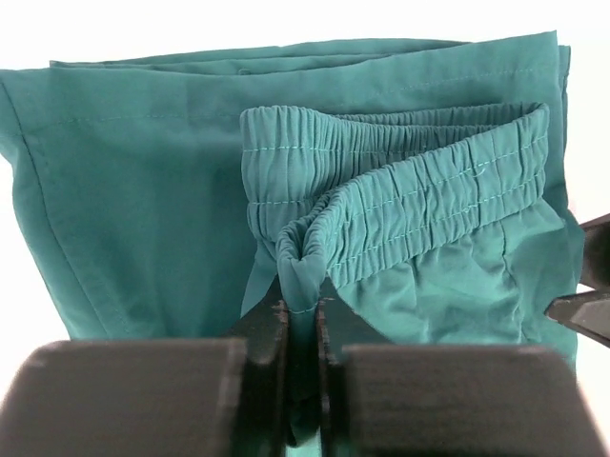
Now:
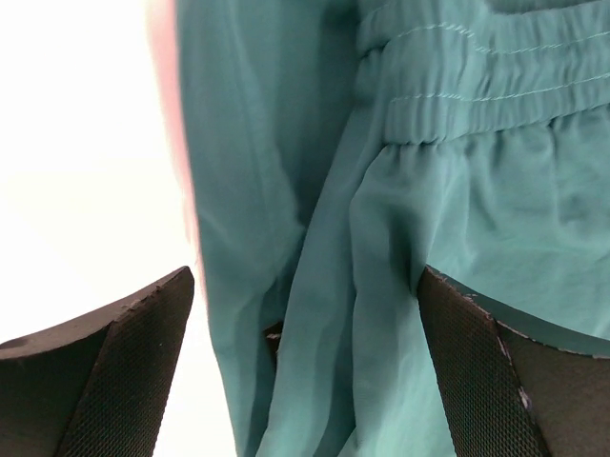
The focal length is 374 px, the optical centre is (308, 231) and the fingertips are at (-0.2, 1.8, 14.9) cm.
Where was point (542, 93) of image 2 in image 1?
[402, 238]
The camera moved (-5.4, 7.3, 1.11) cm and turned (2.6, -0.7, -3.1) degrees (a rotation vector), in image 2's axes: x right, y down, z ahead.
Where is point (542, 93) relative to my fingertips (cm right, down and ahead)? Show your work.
Match in image 1: (402, 238)
Lens distortion: small
Without the rotation = (402, 238) rotated by (-2.6, 0.7, 3.1) degrees = (406, 260)
Shift in y = 260 − 93 = 167 px
Pixels from centre = 260 − 231 = 29 px
Depth = (focal length × move down − pixels from centre × move ahead) ÷ shift = (374 × 7.3 − 29 × 1.11) ÷ 167 = (2730.2 − 32.19) ÷ 167 = 2698.01 ÷ 167 = 16.2 cm
Right of the camera ≈ 10.3 cm
Down from the camera ≈ -6.1 cm
Offset = (right, down, depth) − fingertips = (10.3, -6.1, 16.2) − (-0.2, 1.8, 14.9) = (10.5, -7.9, 1.3) cm
Would the fingertips close on that exact spot? no
